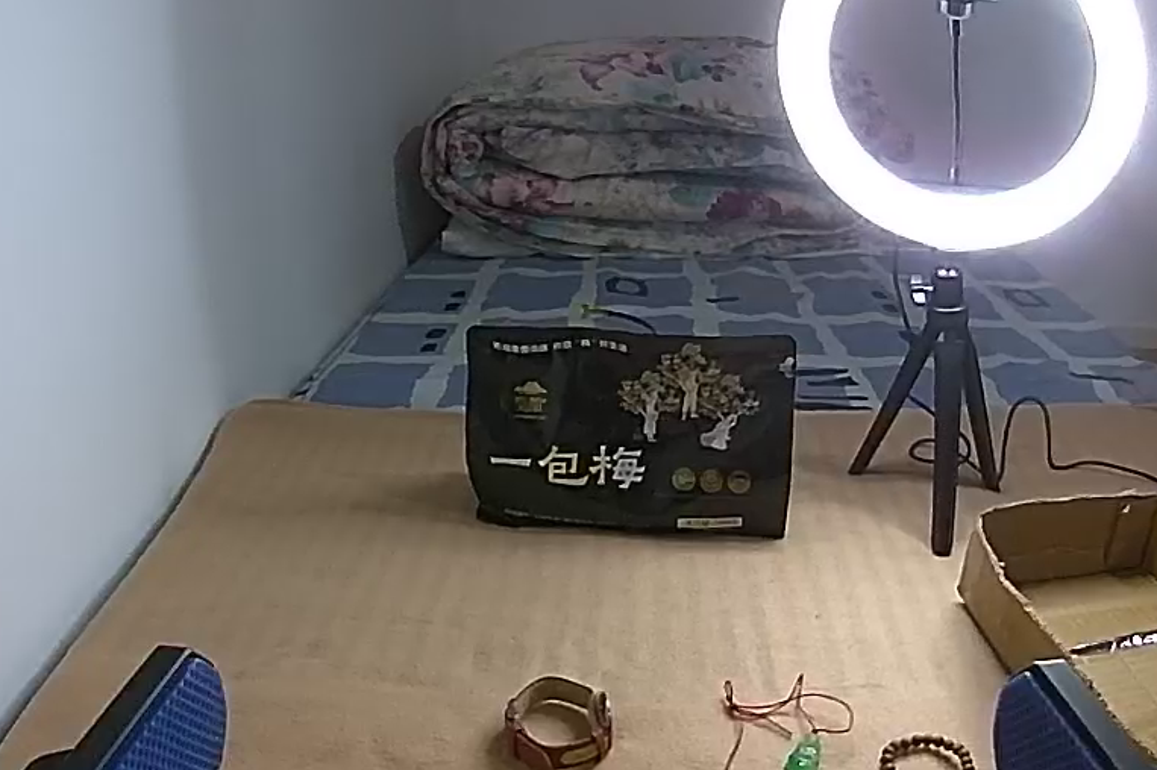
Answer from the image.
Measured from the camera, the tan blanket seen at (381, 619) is 575 mm away.
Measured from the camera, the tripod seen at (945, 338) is 650 mm away.
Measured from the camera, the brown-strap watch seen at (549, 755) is 451 mm away.
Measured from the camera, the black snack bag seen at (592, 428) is 663 mm away.
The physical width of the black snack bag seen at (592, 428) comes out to 140 mm.
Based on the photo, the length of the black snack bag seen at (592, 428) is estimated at 233 mm.
